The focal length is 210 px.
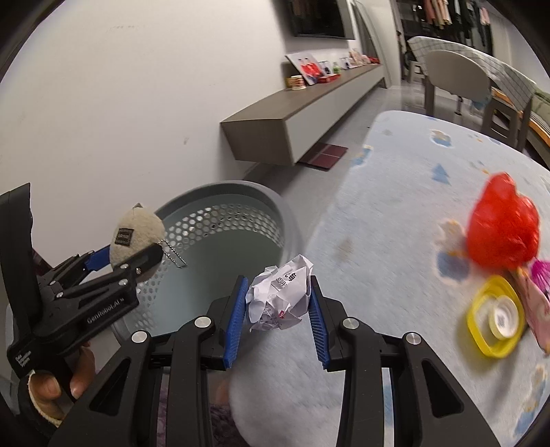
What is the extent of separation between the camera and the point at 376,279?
17.5 cm

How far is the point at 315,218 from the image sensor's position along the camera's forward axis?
2.808 feet

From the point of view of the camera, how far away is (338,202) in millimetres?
250

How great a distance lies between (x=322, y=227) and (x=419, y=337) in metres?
0.175

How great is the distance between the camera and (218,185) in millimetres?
306

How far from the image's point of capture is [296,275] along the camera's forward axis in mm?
111

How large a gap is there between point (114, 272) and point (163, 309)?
0.222 meters

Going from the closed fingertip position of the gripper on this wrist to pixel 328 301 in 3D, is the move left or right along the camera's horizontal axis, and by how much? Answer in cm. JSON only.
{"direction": "right", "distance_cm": 2.3}

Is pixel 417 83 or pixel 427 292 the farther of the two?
pixel 417 83

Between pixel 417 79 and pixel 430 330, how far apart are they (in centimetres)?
430.9

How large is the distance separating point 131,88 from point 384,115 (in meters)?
0.773

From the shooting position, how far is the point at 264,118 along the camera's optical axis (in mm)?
692

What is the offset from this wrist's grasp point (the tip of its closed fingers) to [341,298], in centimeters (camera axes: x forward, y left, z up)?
(4.4, -5.6, -1.9)

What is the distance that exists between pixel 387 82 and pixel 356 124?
6.338 ft

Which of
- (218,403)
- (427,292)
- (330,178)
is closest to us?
(218,403)

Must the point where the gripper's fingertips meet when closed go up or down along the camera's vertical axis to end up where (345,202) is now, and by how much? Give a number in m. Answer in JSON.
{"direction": "up", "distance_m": 0.076}

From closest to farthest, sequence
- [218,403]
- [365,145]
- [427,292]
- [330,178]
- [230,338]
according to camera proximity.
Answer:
[230,338] < [218,403] < [427,292] < [365,145] < [330,178]

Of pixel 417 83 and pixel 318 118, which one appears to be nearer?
pixel 318 118

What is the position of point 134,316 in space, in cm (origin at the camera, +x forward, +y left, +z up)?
(22.4, 19.1, -11.1)

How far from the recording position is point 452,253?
0.543 feet

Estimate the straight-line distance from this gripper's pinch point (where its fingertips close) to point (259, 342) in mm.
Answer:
63

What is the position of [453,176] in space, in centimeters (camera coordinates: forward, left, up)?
(23.3, -27.8, 9.1)

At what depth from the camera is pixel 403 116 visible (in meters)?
0.397

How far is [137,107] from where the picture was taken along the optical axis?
1.642ft

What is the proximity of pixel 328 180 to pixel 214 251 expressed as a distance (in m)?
0.765

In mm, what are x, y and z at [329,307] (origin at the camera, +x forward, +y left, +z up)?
(88, -24, -32)
